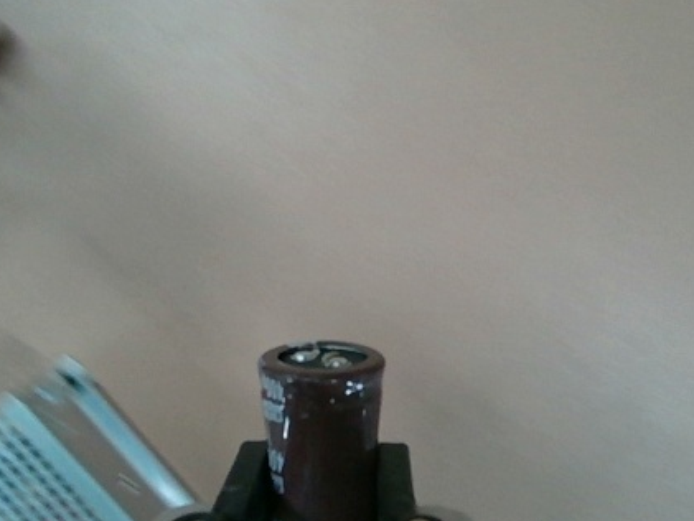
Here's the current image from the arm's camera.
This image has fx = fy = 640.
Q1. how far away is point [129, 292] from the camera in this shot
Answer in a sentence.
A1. The range from the camera to point [129, 292] is 273 millimetres.

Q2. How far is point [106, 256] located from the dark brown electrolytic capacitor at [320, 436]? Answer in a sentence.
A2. The real-world distance between point [106, 256] and the dark brown electrolytic capacitor at [320, 436] is approximately 167 millimetres.

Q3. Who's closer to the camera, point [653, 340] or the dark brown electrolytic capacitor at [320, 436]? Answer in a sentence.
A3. Looking at point [653, 340] and the dark brown electrolytic capacitor at [320, 436], the camera sits closer to the dark brown electrolytic capacitor at [320, 436].

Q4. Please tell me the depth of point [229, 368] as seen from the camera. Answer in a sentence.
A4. Point [229, 368] has a depth from the camera of 276 millimetres.

